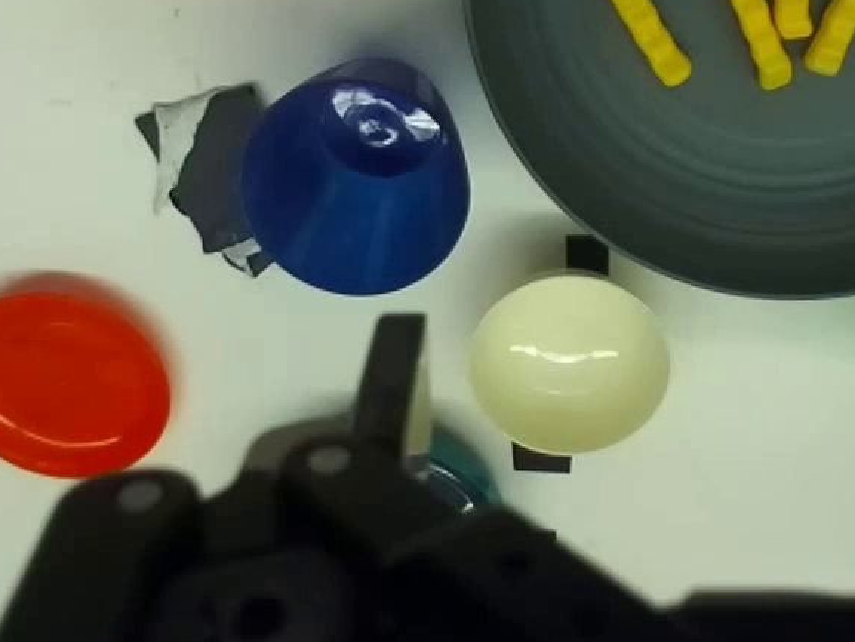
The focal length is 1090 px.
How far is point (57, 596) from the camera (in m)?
0.095
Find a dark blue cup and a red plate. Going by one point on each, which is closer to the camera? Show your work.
Dark blue cup: pixel (353, 183), depth ≈ 40.2 cm
Red plate: pixel (57, 368), depth ≈ 46.9 cm
Compare the depths: 40.2 < 46.9
Closer to the camera: dark blue cup
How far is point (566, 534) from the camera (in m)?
0.508
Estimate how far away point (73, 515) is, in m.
0.106
